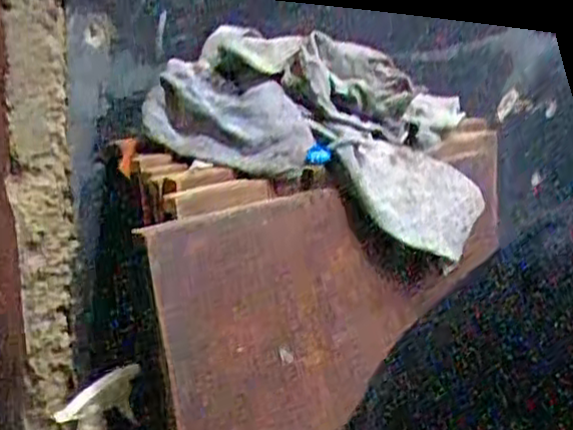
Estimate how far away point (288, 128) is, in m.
0.578
